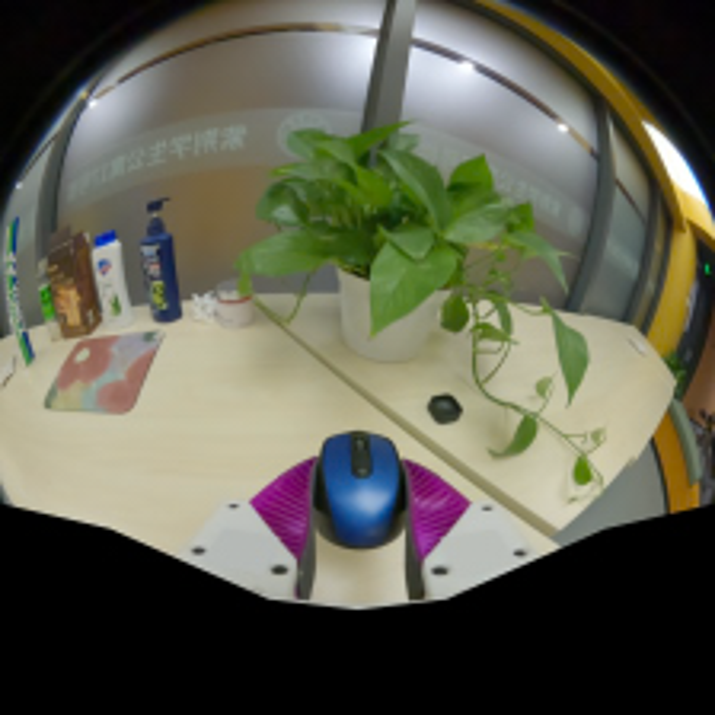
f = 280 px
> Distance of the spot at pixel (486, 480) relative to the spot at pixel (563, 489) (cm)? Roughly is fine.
13 cm
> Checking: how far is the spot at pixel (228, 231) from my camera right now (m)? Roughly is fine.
0.55 m
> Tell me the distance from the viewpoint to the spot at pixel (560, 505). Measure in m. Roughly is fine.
0.24 m
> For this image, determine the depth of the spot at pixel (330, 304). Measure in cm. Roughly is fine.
58 cm
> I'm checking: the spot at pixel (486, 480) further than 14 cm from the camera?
yep
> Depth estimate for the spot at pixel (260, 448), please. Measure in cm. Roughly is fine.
28 cm
